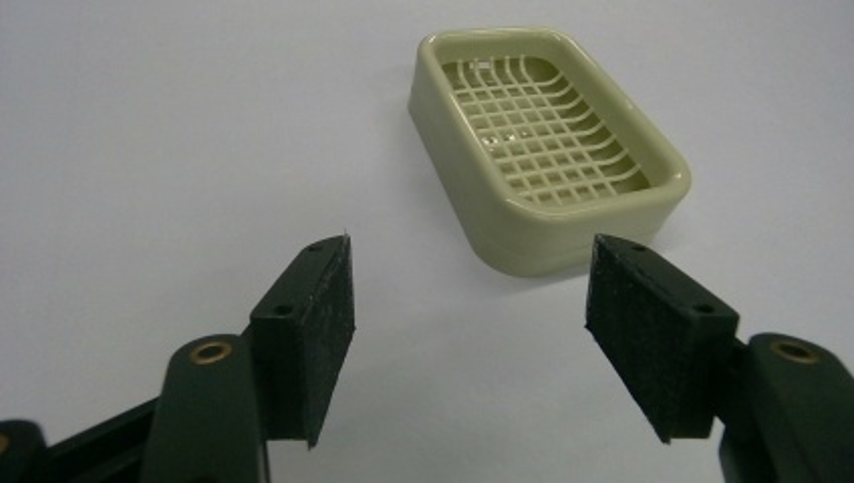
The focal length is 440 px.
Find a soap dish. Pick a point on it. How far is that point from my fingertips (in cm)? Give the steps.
Where the fingertips would meet: at (464, 270), depth ≈ 11.4 cm
Soap dish: at (560, 170), depth ≈ 18.4 cm
Ahead = object depth - fingertip depth = 18.4 - 11.4 = 7.0 cm
Right of the fingertips ≈ 4.7 cm
Down from the fingertips ≈ -3.8 cm
Total distance = √(ahead² + right² + down²) = √(7.0² + 4.7² + (-3.8)²) = 9.2 cm
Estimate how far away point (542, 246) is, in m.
0.158
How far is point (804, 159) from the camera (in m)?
0.237
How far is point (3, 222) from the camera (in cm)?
15.8
